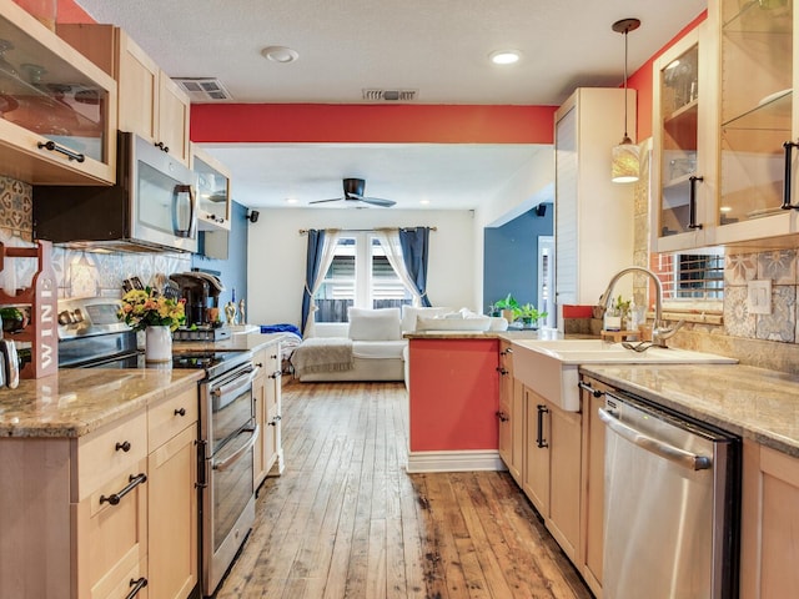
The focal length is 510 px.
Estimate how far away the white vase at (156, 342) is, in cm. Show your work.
Edge pixels: (158, 325), (158, 363)
Physical span ~ 14.9 cm
Span in the image = 363 - 325 = 38 px
Distance = focal length * physical span / span in the image = 510 * 14.9 / 38 = 200.0 cm
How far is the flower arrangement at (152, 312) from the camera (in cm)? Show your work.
Edge pixels: (119, 309), (185, 310)
Physical span ~ 26.2 cm
Span in the image = sqrt((185 - 119)**2 + (310 - 309)**2) = 66 px
Distance = focal length * physical span / span in the image = 510 * 26.2 / 66 = 202.5 cm
